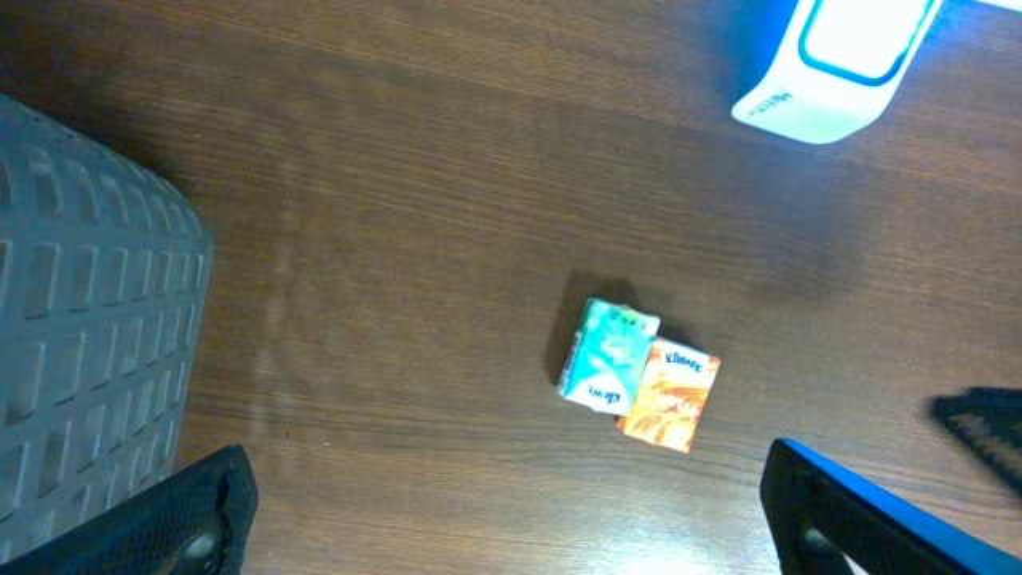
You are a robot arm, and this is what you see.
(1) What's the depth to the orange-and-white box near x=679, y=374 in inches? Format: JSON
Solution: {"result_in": 14.7}
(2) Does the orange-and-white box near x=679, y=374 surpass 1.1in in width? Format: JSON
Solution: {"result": true}
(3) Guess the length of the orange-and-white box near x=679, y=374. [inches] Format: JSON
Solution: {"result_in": 2.9}
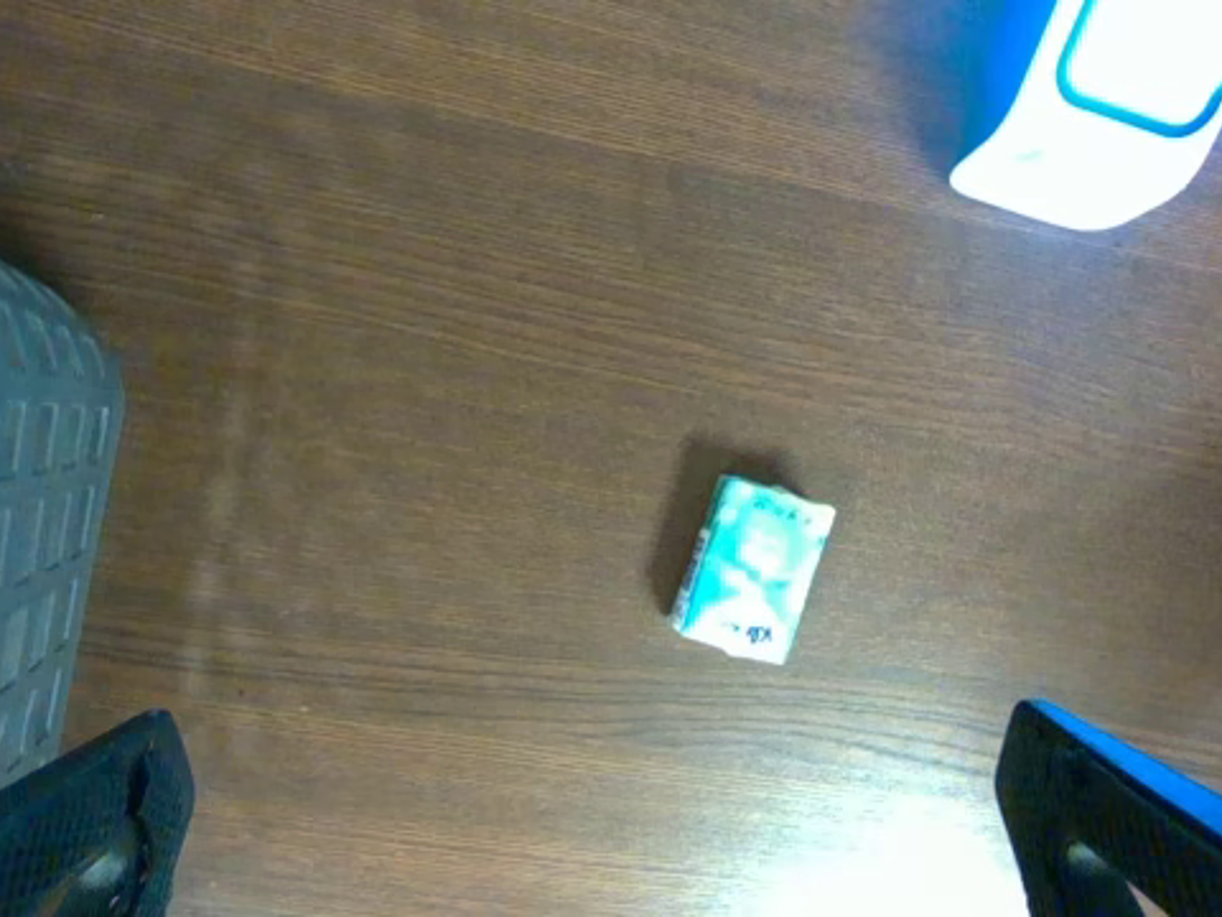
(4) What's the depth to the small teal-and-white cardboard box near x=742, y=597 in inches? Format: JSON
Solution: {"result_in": 14.7}
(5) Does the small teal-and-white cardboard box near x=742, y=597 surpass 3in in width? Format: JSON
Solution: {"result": false}
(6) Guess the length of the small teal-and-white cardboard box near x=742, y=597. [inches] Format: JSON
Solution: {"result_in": 3.0}
